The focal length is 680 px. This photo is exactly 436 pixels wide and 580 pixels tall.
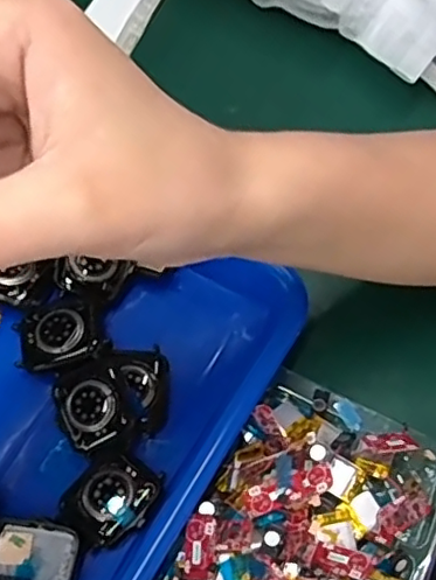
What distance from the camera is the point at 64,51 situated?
182mm

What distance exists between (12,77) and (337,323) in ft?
0.803

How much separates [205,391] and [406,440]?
4.18 inches

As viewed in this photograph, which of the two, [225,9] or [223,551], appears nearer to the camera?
[223,551]

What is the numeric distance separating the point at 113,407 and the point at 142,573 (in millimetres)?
80

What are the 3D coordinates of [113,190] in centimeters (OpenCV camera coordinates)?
(-2.6, -2.4, 18.1)

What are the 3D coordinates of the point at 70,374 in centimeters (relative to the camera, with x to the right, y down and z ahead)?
(-7.2, 4.2, 33.4)

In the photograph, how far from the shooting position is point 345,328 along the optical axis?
385 millimetres

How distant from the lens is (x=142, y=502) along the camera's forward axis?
1.014 ft

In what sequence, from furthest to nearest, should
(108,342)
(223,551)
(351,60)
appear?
1. (351,60)
2. (108,342)
3. (223,551)

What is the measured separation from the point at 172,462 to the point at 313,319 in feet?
0.393

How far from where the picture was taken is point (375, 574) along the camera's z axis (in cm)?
30.4

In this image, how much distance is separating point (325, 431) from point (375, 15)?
26.3 centimetres

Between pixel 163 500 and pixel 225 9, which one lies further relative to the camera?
pixel 225 9

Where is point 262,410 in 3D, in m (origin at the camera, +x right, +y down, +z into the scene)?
(0.021, 0.058, 0.320)

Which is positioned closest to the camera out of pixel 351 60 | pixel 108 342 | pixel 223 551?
pixel 223 551

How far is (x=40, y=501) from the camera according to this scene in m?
0.315

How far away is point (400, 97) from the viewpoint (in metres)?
0.444

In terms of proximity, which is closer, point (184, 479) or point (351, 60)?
point (184, 479)

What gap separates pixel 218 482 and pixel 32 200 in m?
0.196

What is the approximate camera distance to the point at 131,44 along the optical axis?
485mm

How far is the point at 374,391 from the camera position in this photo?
1.221ft

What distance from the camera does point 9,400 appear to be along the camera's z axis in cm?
35.0
